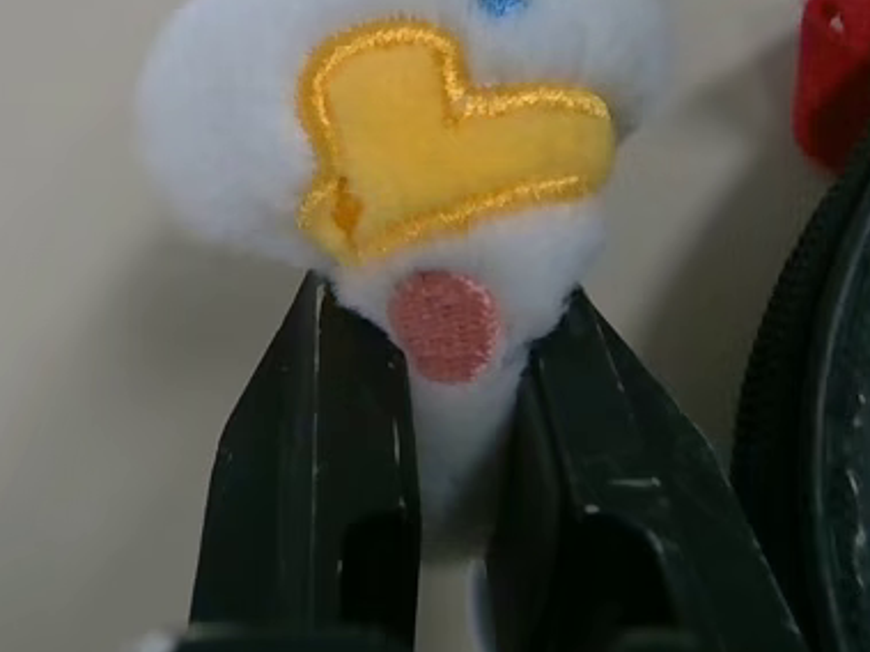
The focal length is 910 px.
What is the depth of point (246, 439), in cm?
6.6
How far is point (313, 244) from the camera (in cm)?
7.8
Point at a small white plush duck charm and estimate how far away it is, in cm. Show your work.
Location: (395, 56)
Edges: (142, 84), (590, 261)
Span in the image = √((590 − 142)² + (261 − 84)²) = 482 px
True span ≈ 4.3 cm
Depth = focal length × true span ÷ span in the image = 910 × 4.3 ÷ 482 = 8.1 cm
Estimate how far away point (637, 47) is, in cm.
8.4
